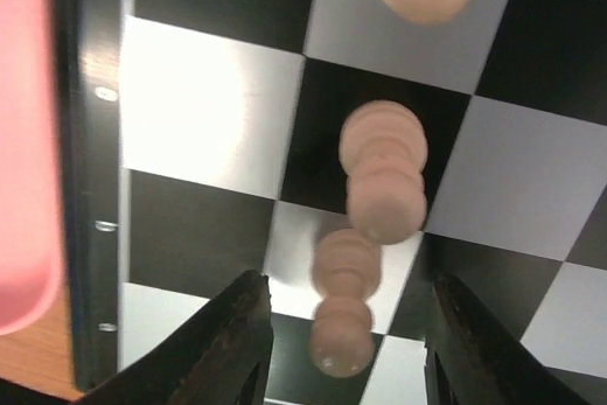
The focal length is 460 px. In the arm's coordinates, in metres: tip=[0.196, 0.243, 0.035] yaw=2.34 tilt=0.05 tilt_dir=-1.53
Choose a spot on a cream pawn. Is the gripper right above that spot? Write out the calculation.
Cream pawn: pixel (347, 313)
Where the gripper would land: (353, 299)
Gap right in the picture: about -0.001 m
Gap up in the picture: about 0.009 m, ignoring height (the point only appears below the landing spot because of the viewpoint)
Picture right, in the arm's axes = (cos(yaw), sin(yaw)) = (cos(2.34), sin(2.34)) = (-0.696, 0.718)
Picture up, in the arm's axes = (-sin(yaw), cos(yaw)) = (-0.718, -0.696)
Move = gap right * picture right + gap up * picture up = -0.001 * (-0.696, 0.718) + 0.009 * (-0.718, -0.696) = (-0.006, -0.007) m
Target = tip + move = (0.196, 0.243) + (-0.006, -0.007) = (0.190, 0.236) m
Length of the move = sqrt((-0.006)^2 + (-0.007)^2) = 0.009 m
Lined up (within 0.02 m)? 0.009 < 0.02, so yes
